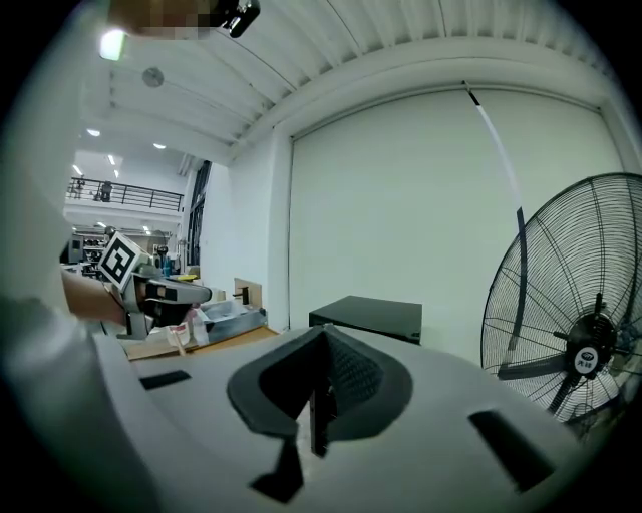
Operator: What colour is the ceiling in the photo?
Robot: The ceiling is white.
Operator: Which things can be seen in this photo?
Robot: A large fan, a black box, a black-and-white square marker, a grey plastic bin, a railing and ceiling lights are in view.
Operator: Quick check: how far is the surface at column 394, row 186 from the point @ column 365, row 315 in cm? No need to be exact.
Robot: 83 cm
Operator: From the camera's viewpoint, is the surface at column 415, row 245 closer in than the surface at column 313, row 241?
Robot: Yes
Operator: If you measured from the camera, would the surface at column 262, row 218 or the point @ column 365, row 315 be closer?
Robot: The point @ column 365, row 315
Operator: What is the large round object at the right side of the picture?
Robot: An electric fan
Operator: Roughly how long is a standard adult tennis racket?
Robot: About 68 to 69 cm
